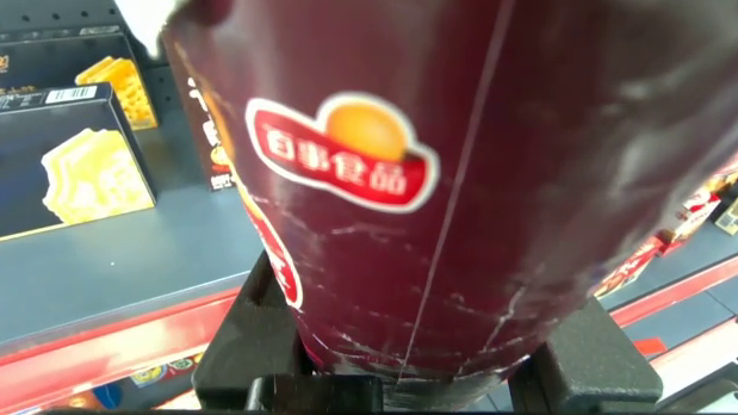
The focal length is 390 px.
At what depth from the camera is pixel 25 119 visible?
26.1 cm

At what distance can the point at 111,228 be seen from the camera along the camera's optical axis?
32.4cm

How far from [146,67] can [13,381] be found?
1.058ft

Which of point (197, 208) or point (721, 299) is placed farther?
point (721, 299)

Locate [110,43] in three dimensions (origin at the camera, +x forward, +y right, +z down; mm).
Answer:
(372, -249, -158)

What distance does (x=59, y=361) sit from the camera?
259 millimetres

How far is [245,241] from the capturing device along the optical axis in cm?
32.2

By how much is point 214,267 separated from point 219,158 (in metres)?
0.10

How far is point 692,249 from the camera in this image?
0.81 meters

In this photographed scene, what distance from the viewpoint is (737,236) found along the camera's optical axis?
0.84 metres

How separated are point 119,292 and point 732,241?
43.87 inches

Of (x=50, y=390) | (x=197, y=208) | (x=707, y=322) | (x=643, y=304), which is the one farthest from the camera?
(x=707, y=322)

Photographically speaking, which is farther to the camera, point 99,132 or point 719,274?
point 719,274

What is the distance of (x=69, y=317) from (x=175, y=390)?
369mm

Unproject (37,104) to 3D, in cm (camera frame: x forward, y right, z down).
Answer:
(26.2, -22.5, -7.0)

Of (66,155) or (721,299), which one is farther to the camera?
(721,299)

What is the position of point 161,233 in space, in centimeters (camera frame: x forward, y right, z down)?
(32.4, -17.4, 2.1)

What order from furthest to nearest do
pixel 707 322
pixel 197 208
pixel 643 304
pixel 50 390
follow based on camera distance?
1. pixel 707 322
2. pixel 643 304
3. pixel 197 208
4. pixel 50 390

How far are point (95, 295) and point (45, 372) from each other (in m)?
0.06

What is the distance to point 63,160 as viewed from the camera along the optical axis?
28.5 cm

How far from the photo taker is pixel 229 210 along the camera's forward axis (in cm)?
34.7

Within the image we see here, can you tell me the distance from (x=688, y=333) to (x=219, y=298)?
3.634 feet

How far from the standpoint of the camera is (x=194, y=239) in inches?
12.63
